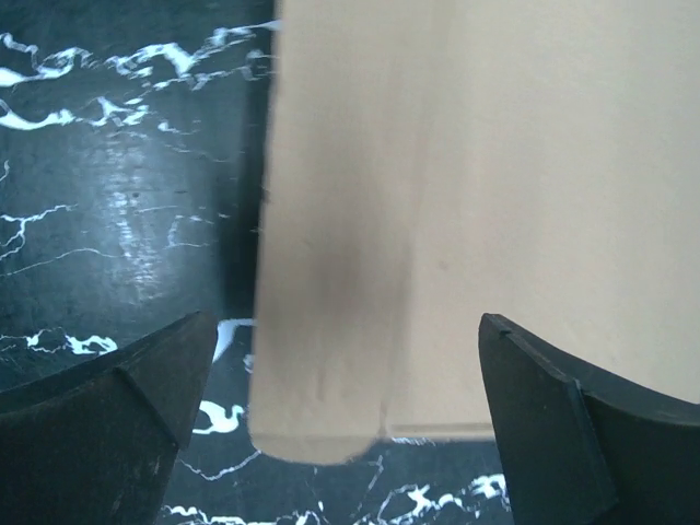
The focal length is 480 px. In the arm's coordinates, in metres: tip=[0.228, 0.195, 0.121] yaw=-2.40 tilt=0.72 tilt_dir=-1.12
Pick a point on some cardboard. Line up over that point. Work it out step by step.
Cardboard: pixel (520, 159)
Where the gripper would land: (321, 292)
Offset right in the image: about 0.083 m
Offset up in the image: about 0.052 m
Image right, in the arm's axes = (cos(yaw), sin(yaw)) = (cos(-2.40), sin(-2.40)) = (-0.737, -0.675)
Image up, in the arm's axes = (-sin(yaw), cos(yaw)) = (0.675, -0.737)
Move = offset right * image right + offset up * image up = 0.083 * (-0.737, -0.675) + 0.052 * (0.675, -0.737) = (-0.026, -0.094) m
Target = tip + move = (0.228, 0.195) + (-0.026, -0.094) = (0.202, 0.101) m
Distance to move = sqrt((-0.026)^2 + (-0.094)^2) = 0.098 m
Lined up already (within 0.02 m)? 0.098 >= 0.02, so no
